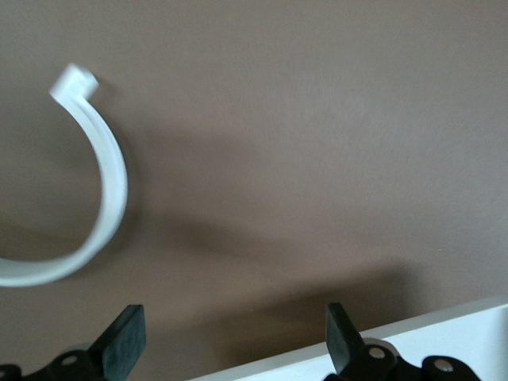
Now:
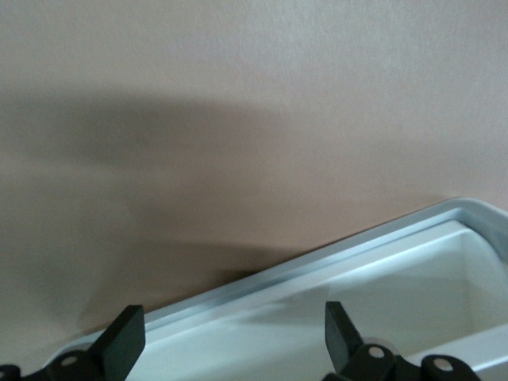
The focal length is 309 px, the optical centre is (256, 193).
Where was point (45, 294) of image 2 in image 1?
out of view
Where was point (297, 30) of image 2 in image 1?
hidden
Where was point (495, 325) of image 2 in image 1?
out of view
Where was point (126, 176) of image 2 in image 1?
out of view
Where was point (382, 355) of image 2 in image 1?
on the gripper
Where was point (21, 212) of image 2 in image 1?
out of view
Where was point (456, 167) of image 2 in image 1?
out of view
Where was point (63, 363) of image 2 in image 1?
on the gripper
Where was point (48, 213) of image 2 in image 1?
out of view
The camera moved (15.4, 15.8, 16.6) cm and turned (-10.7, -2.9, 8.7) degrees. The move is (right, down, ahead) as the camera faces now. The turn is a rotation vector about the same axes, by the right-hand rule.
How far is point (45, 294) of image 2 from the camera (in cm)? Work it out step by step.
Match in image 1: out of view, so can't triangulate
Depth ≈ 19.2 cm
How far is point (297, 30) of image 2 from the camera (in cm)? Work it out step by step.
Match in image 1: hidden, so can't triangulate
Depth ≈ 14.3 cm
